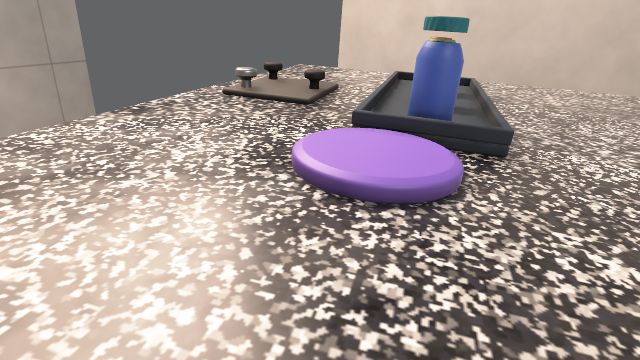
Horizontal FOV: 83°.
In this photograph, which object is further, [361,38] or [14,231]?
[361,38]

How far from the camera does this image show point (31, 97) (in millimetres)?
1528

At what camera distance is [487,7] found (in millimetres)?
1112

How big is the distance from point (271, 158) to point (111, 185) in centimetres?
9.4

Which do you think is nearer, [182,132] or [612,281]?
[612,281]

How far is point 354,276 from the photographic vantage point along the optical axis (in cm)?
13.4

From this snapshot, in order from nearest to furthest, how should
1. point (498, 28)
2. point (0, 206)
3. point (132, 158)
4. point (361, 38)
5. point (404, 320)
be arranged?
point (404, 320), point (0, 206), point (132, 158), point (498, 28), point (361, 38)

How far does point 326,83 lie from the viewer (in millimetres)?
501

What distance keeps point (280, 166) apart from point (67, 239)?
0.118 m

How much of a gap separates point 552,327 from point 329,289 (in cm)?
7.2

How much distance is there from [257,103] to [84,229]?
10.48 inches

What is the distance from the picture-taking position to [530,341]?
0.362 feet

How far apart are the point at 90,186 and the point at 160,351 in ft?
0.407

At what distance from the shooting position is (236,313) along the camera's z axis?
0.114 metres

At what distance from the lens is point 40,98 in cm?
156.4

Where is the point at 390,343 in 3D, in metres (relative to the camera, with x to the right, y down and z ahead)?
(0.021, 0.048, 0.106)

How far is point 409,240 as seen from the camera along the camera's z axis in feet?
0.520

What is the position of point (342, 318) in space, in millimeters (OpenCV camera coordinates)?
(7, 43, 114)

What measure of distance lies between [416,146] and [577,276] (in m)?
0.122

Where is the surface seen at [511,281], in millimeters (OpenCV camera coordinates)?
(72, 38, 137)

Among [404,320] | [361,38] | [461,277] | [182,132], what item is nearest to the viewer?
[404,320]

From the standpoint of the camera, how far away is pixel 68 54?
1.651 meters

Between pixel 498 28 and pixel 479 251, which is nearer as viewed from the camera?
pixel 479 251
